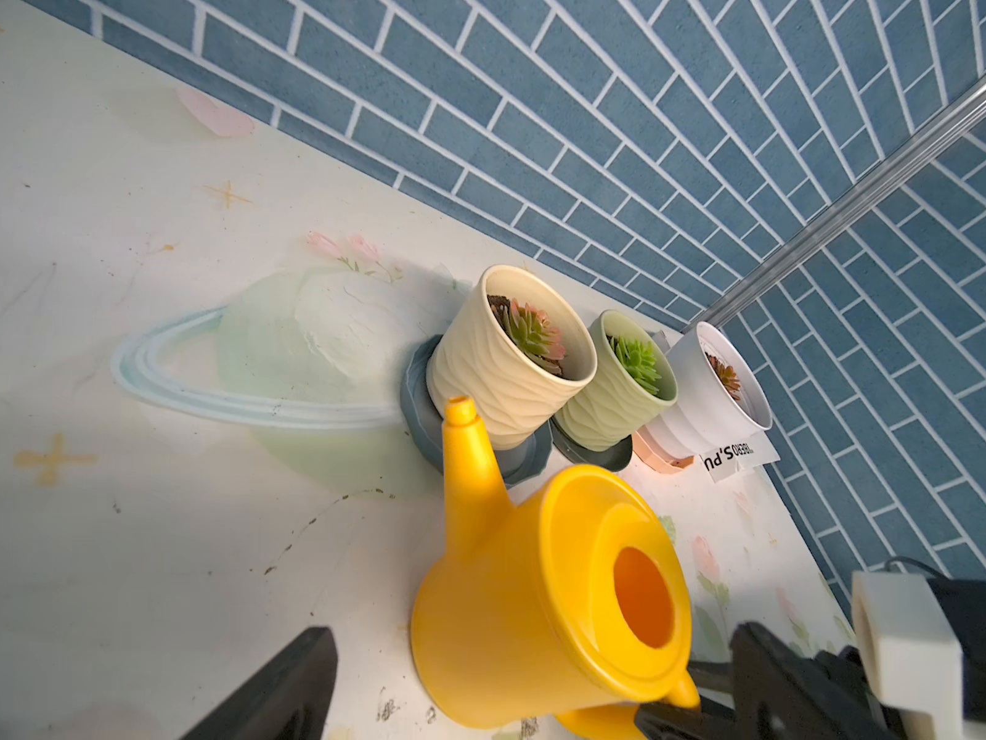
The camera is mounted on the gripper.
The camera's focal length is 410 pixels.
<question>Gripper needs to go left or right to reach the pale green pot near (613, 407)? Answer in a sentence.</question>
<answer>To bring the tool in line with the pale green pot near (613, 407), nudge it right.</answer>
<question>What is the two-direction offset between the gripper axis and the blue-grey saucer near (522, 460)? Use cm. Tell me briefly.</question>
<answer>It's 0.7 centimetres to the left and 11.0 centimetres down.</answer>
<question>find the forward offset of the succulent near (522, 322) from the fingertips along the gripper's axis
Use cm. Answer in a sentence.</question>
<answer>The fingertips would draw level with the succulent near (522, 322) after a forward move of 22.7 centimetres.</answer>
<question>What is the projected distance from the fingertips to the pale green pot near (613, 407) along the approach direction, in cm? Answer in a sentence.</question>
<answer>Projected onto the approach axis, the distance from the fingertips to the pale green pot near (613, 407) comes to 26.2 centimetres.</answer>
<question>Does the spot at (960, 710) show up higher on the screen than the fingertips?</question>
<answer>Nope.</answer>
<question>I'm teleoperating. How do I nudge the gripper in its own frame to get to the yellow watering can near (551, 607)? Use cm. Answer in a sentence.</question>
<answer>The gripper should go 0.6 centimetres to the right, 2.9 centimetres down and 2.8 centimetres forward.</answer>
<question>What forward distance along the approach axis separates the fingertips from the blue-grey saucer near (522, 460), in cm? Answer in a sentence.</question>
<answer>The axial distance from the jaws to the blue-grey saucer near (522, 460) is 21.8 centimetres.</answer>
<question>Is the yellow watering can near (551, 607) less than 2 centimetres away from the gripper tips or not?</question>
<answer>Nope.</answer>
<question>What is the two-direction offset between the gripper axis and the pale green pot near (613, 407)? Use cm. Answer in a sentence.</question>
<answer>The gripper should go 7.3 centimetres to the right and 8.7 centimetres down.</answer>
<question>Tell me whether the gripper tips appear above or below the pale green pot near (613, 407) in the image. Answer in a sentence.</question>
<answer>The gripper tips appear below the pale green pot near (613, 407) in the image.</answer>
